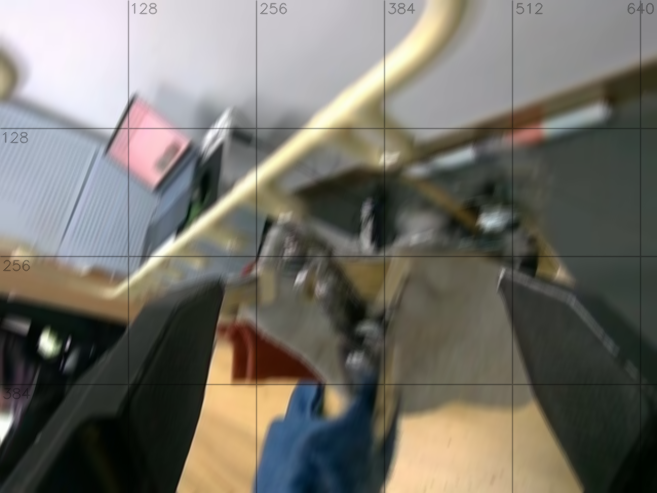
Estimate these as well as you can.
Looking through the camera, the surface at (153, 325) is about 7.3 centimetres away.
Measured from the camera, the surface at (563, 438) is 7.9 centimetres away.
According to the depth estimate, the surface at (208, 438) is 58.9 centimetres from the camera.
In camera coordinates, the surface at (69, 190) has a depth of 151.5 centimetres.
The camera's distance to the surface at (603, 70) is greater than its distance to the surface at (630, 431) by 86.2 centimetres.
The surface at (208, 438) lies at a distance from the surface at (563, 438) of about 60.8 centimetres.
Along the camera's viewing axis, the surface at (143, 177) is 138.9 centimetres out.
